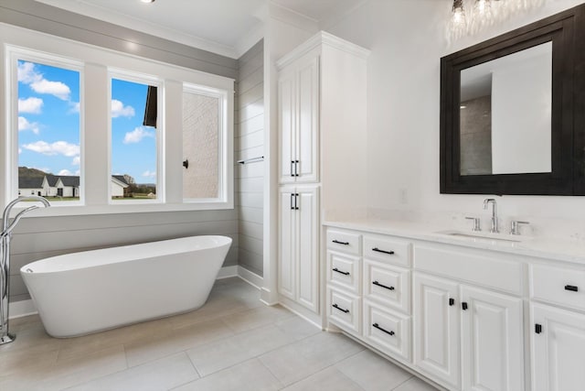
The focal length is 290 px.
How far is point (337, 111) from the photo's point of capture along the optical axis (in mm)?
2541

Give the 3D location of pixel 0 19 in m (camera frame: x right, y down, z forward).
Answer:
(-2.55, -1.54, 2.58)

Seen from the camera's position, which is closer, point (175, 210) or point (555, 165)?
point (555, 165)

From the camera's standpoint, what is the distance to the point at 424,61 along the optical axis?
2.29 meters

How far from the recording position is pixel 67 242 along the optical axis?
288cm

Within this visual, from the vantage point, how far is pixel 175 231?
350 centimetres

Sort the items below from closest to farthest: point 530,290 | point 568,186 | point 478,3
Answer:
point 530,290 < point 568,186 < point 478,3

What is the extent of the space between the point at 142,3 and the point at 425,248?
338cm

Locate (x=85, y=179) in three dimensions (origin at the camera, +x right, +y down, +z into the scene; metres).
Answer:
(-2.09, -0.16, 2.98)

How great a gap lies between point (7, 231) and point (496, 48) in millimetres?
3726

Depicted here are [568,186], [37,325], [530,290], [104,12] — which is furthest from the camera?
[104,12]

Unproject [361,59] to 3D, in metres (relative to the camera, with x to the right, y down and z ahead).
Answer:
(0.63, -1.25, 2.70)

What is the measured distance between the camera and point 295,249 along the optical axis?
2752 mm

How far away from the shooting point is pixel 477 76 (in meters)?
1.99

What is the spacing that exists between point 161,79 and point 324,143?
222cm

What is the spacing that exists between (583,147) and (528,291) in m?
0.86

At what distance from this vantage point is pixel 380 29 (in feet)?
8.62

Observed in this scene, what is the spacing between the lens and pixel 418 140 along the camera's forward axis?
2338 millimetres

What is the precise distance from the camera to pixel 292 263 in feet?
9.19

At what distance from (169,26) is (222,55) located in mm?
692

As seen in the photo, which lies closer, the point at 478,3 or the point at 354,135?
the point at 478,3

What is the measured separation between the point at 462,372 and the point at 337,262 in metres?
1.03

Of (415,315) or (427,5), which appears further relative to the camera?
(427,5)
